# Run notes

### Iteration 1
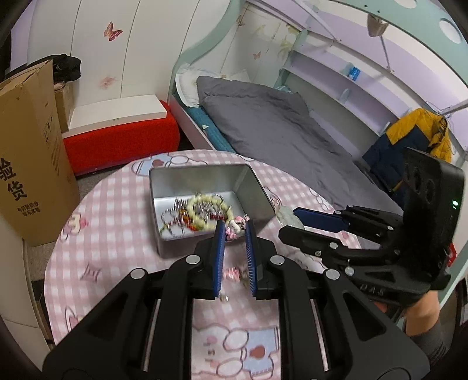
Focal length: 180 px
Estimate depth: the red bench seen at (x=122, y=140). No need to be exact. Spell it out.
eighty-nine centimetres
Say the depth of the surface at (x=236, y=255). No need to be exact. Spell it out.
twenty-three centimetres

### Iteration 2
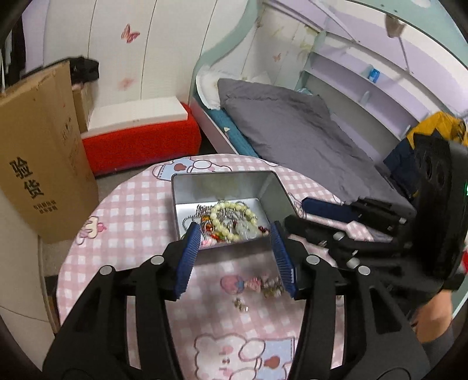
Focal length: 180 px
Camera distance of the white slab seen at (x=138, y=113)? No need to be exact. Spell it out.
ninety-three centimetres
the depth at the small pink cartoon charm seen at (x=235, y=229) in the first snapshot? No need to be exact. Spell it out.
thirteen centimetres
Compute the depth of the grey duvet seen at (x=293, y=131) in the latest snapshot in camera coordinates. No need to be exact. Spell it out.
ninety-seven centimetres

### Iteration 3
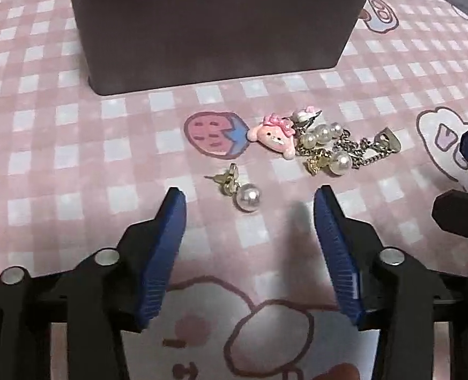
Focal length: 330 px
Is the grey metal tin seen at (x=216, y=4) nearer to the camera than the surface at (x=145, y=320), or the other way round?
the surface at (x=145, y=320)
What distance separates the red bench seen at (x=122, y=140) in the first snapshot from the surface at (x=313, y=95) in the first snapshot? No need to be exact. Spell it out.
one hundred sixty-eight centimetres
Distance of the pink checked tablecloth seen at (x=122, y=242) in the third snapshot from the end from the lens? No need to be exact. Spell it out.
nineteen centimetres
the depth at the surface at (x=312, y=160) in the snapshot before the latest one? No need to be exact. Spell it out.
eighty-four centimetres
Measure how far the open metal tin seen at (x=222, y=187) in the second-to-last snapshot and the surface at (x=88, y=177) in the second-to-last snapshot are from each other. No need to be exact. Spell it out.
ninety-one centimetres
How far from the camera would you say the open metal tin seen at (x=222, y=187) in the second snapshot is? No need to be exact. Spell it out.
twenty-five centimetres
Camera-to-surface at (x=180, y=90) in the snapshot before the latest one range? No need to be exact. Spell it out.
one hundred nineteen centimetres
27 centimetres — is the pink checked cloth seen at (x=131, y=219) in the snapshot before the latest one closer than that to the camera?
yes
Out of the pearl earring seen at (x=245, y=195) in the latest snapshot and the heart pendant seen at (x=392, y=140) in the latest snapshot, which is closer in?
the pearl earring
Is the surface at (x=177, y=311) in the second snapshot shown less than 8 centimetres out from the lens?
no
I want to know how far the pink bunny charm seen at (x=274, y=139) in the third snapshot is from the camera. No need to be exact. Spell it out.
fifteen centimetres
